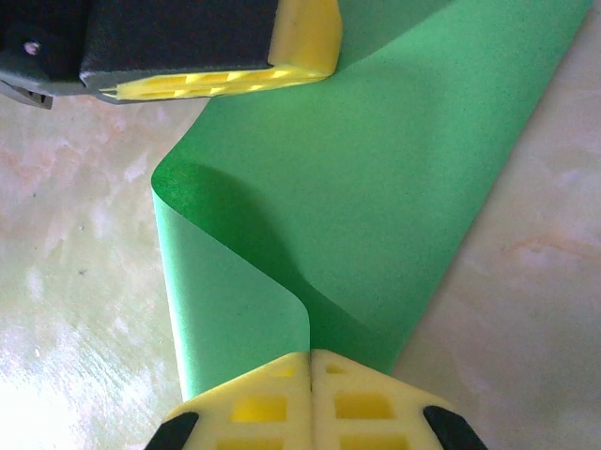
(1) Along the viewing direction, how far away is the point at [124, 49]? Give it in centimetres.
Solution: About 6.9 centimetres.
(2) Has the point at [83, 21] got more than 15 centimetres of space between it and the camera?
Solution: No
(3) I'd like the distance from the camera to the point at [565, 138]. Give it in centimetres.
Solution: It's roughly 8.5 centimetres from the lens.
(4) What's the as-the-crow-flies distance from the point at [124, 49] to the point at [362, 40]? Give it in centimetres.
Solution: About 6.7 centimetres, straight-line.
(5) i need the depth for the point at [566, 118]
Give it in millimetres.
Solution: Maybe 86 millimetres.
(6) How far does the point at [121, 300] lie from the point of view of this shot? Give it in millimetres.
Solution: That's 143 millimetres.
